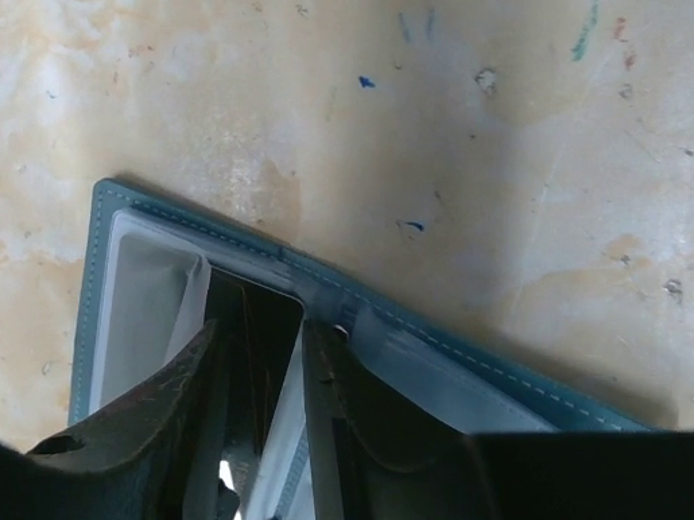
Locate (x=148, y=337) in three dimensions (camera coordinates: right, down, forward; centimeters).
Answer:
(-6.0, 2.4, 17.3)

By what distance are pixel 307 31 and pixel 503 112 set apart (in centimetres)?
4.7

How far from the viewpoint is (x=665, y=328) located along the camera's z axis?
127 mm

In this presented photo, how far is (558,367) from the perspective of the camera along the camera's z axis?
0.449 feet

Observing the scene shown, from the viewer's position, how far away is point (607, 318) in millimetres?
130

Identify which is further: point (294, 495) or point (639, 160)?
point (294, 495)

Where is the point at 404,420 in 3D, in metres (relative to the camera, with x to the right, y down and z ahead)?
(0.008, 0.023, 0.085)

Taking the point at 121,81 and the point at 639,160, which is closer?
the point at 639,160

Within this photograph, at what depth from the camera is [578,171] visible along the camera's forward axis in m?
0.12

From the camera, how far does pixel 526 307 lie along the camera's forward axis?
135mm

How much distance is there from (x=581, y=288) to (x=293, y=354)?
0.234ft

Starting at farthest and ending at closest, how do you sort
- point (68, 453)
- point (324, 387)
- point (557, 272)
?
1. point (557, 272)
2. point (324, 387)
3. point (68, 453)

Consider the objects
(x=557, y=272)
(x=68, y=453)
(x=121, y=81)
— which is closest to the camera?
(x=68, y=453)

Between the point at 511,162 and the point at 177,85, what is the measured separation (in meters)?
0.08

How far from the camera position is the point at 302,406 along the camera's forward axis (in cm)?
15.9

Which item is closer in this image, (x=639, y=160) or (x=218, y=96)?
(x=639, y=160)

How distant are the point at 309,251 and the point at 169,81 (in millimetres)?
57

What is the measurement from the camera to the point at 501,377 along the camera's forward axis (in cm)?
14.1

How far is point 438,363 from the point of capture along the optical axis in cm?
14.3

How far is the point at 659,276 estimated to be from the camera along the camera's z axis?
12.5cm

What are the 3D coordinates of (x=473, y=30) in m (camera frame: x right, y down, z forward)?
(0.026, -0.047, 0.121)

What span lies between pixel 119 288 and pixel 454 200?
0.332 ft

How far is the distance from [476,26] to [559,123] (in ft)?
0.09
